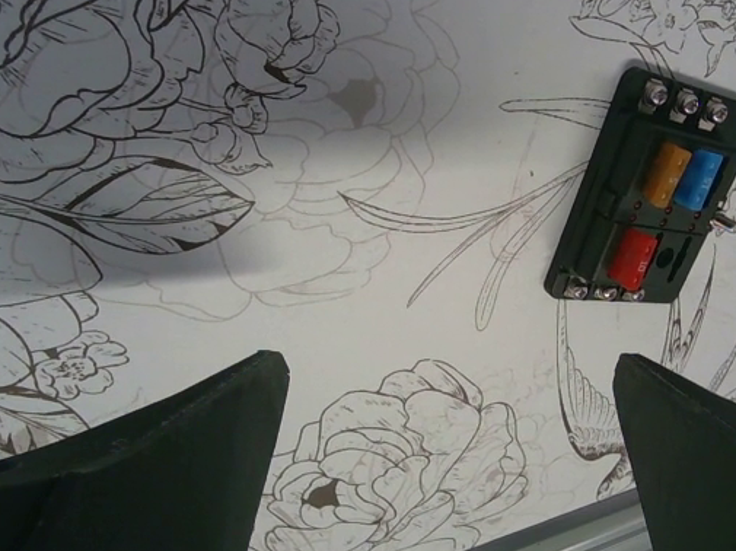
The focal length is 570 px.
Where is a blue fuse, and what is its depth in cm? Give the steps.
Location: (691, 194)
Edge pixels: (685, 205), (712, 152)
Size in the image = sqrt((712 - 685)**2 + (205 - 152)**2) = 59 px
Actual size ~ 1.9 cm
Distance from the camera = focal length * actual size / size in the image = 570 * 1.9 / 59 = 18.4 cm
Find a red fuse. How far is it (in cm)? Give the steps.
Location: (630, 264)
Edge pixels: (621, 284), (644, 232)
Size in the image = sqrt((644 - 621)**2 + (284 - 232)**2) = 57 px
Actual size ~ 1.9 cm
Distance from the camera = focal length * actual size / size in the image = 570 * 1.9 / 57 = 19.0 cm
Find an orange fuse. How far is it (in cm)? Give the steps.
Location: (672, 161)
Edge pixels: (651, 203), (678, 146)
Size in the image = sqrt((678 - 651)**2 + (203 - 146)**2) = 63 px
Actual size ~ 1.9 cm
Distance from the camera = focal length * actual size / size in the image = 570 * 1.9 / 63 = 17.2 cm
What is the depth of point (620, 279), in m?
0.20
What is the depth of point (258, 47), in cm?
14.1
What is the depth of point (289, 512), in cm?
22.5
